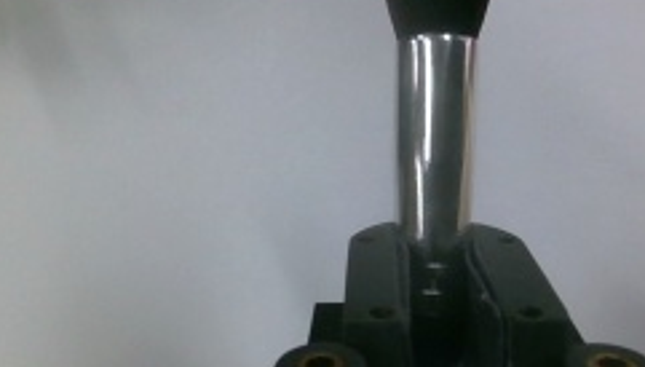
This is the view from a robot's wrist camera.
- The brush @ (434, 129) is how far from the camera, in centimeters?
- 8.0 cm
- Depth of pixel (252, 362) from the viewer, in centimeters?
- 19.4 cm
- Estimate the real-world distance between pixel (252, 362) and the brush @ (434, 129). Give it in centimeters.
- 13.8 cm
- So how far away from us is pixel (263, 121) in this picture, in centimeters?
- 26.9 cm
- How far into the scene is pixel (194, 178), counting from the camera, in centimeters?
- 25.4 cm
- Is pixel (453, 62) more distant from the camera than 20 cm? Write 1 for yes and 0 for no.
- 0
